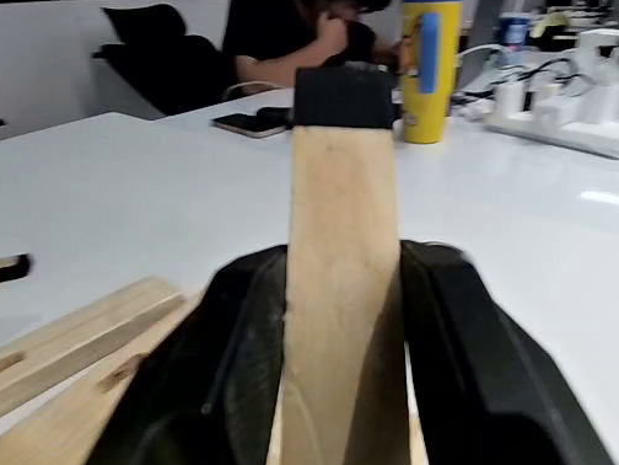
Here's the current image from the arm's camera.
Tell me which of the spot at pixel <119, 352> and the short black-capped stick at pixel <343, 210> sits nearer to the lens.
The short black-capped stick at pixel <343, 210> is nearer the lens.

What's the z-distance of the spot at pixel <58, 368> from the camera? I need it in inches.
Close to 9.1 inches.

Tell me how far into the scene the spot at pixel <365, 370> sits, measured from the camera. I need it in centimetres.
Depth: 8.1 centimetres.

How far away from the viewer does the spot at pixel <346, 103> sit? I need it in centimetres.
10.7 centimetres or so.

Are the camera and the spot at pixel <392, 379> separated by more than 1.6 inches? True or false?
true

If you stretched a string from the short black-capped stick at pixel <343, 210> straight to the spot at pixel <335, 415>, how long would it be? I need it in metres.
Roughly 0.047 metres.

